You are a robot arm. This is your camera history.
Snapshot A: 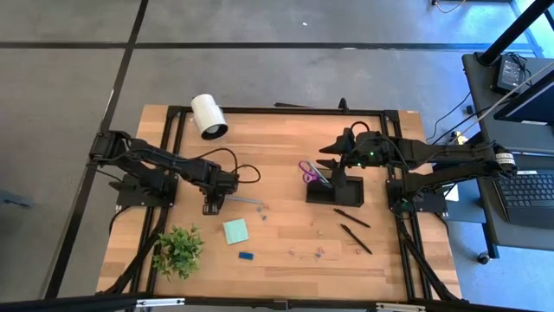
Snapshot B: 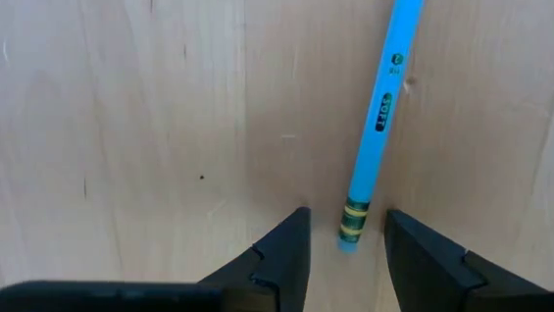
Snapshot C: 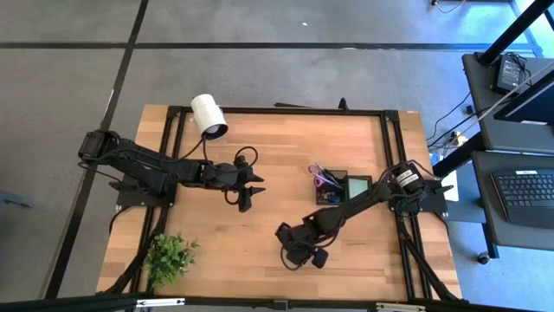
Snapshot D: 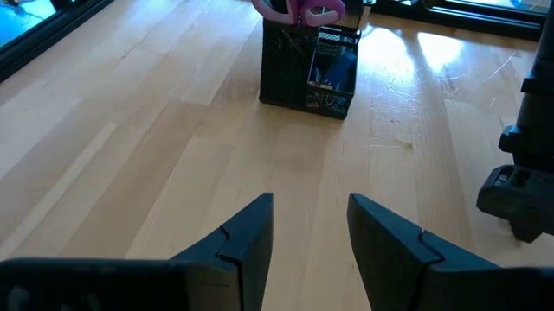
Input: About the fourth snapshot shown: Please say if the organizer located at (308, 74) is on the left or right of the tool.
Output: right
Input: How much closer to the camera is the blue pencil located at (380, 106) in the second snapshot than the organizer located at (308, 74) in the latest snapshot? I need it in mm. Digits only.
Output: 203
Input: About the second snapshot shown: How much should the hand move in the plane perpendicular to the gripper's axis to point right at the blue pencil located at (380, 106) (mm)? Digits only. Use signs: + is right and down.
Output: (7, -42)
